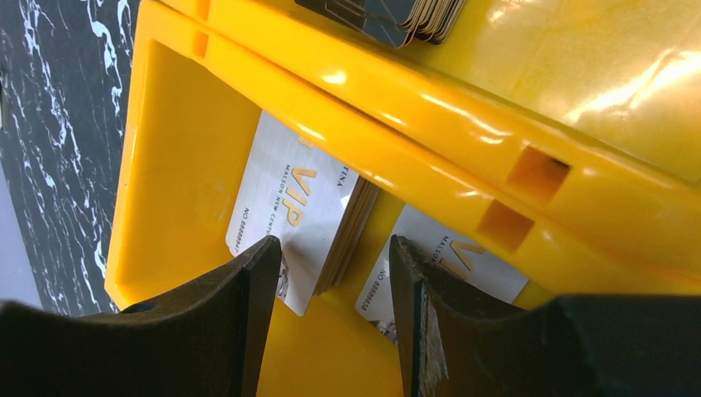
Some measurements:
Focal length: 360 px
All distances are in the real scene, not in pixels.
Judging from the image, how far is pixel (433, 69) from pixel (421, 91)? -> roughly 80 mm
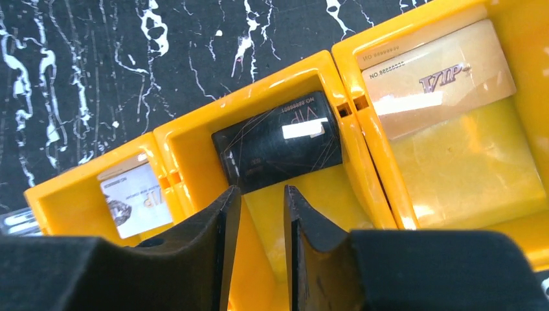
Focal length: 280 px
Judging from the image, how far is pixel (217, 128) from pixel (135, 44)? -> roughly 132 mm
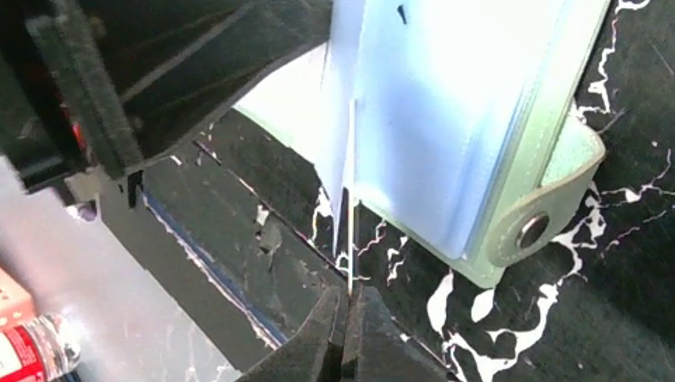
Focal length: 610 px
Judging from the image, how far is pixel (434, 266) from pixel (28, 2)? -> roughly 140 mm
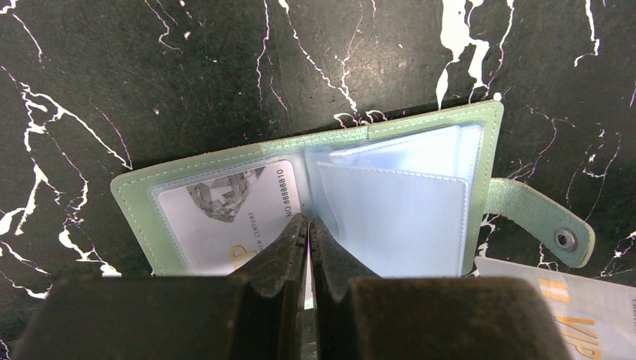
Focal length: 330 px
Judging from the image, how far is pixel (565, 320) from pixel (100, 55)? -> roughly 184 mm
